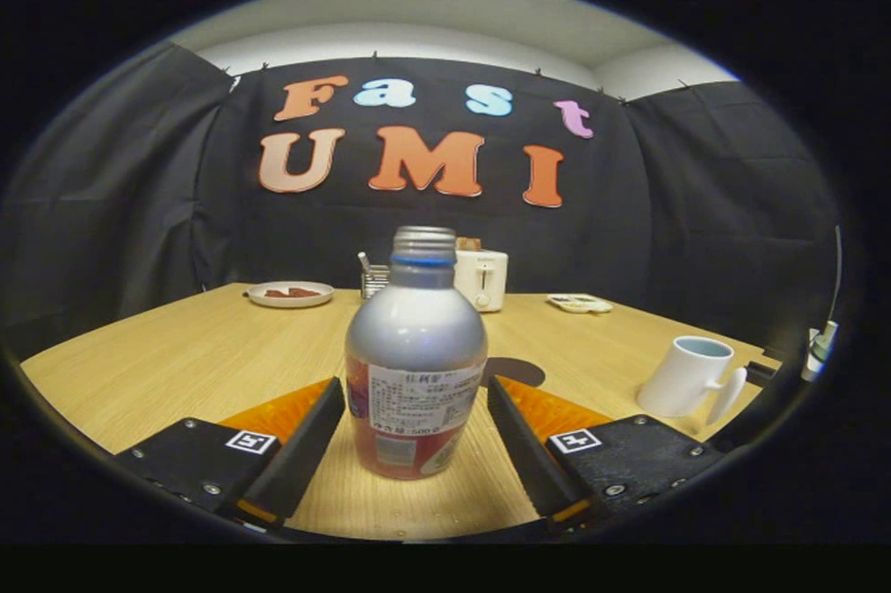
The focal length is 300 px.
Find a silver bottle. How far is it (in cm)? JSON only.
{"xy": [415, 331], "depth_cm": 11.9}
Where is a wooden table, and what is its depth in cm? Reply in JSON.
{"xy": [185, 358], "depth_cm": 29.0}
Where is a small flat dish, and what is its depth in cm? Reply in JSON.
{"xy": [580, 303], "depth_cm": 71.7}
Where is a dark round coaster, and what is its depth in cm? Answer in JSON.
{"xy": [516, 369], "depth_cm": 34.8}
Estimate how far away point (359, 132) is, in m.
0.90
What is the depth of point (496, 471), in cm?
15.3
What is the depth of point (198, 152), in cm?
83.6
